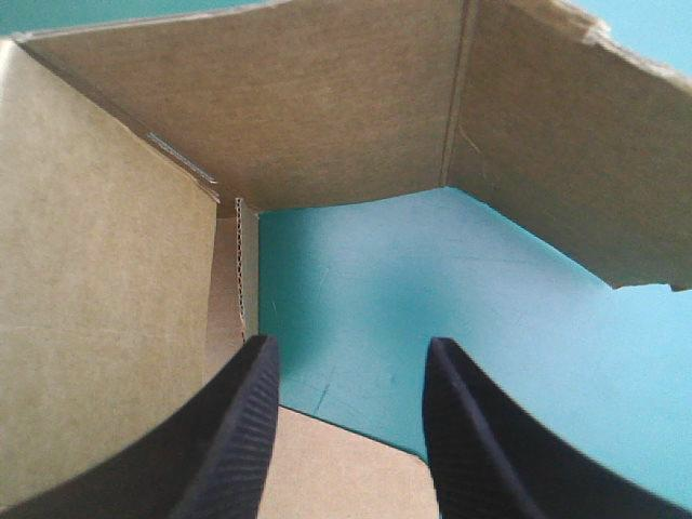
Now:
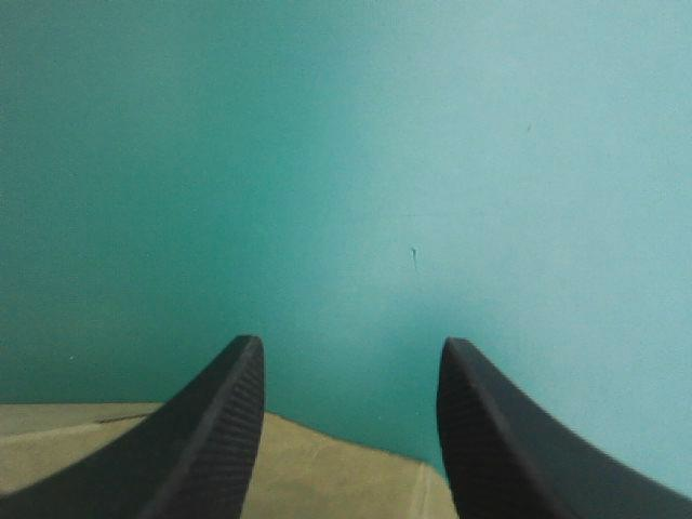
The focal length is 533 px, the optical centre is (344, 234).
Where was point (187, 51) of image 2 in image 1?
out of view
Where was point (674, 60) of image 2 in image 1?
out of view
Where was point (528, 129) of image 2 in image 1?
out of view
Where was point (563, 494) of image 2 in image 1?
on the gripper
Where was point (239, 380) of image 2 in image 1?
on the gripper
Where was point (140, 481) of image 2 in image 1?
on the gripper
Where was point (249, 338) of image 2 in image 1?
on the gripper
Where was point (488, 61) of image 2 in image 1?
out of view
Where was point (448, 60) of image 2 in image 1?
out of view
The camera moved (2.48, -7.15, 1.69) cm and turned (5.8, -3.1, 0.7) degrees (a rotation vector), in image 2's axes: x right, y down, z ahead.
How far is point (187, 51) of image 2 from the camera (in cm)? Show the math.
Same point in image 1: out of view, so can't triangulate
Estimated depth ~ 31.5 cm
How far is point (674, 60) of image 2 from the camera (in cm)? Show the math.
Same point in image 1: out of view, so can't triangulate
Estimated depth ~ 26.4 cm
